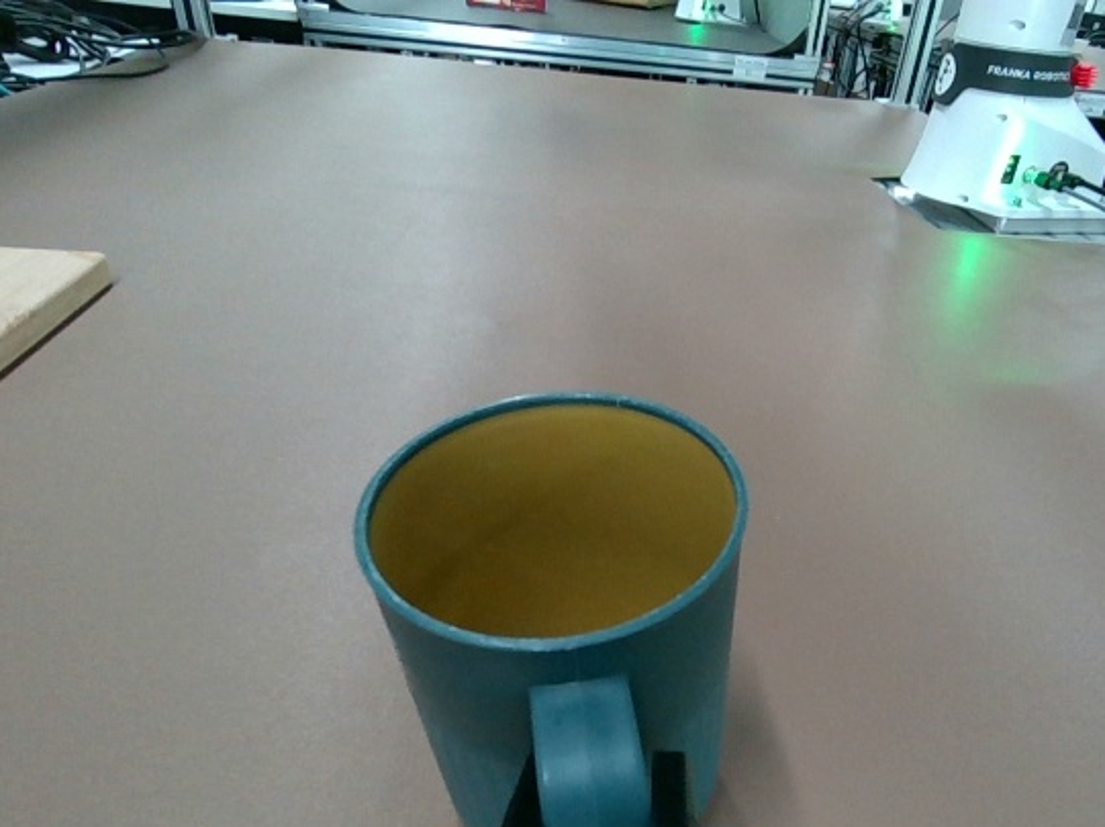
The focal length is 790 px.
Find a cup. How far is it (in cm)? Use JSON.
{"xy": [548, 542], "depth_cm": 21.6}
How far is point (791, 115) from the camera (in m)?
1.175
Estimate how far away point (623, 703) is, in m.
0.138
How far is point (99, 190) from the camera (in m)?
0.615
